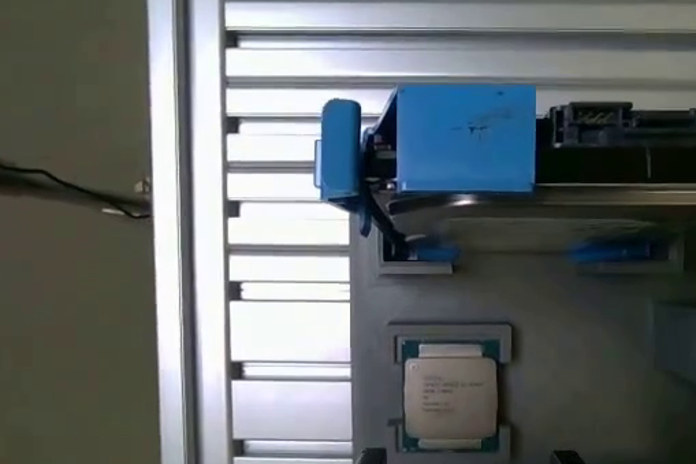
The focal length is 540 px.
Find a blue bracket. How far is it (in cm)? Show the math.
Position in the image: (468, 140)
Edges: (315, 172), (533, 172)
Size in the image = 533 - 315 = 218 px
Actual size ~ 3.9 cm
Depth = focal length * actual size / size in the image = 540 * 3.9 / 218 = 9.7 cm
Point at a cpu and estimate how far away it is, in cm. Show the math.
Position in the image: (451, 397)
Edges: (451, 344), (451, 449)
Size in the image = 449 - 344 = 105 px
Actual size ~ 4.8 cm
Depth = focal length * actual size / size in the image = 540 * 4.8 / 105 = 24.7 cm
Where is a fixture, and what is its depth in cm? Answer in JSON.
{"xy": [576, 374], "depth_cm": 25.3}
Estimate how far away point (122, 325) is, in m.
1.084
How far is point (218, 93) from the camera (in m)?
0.251
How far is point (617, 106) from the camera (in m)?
0.101
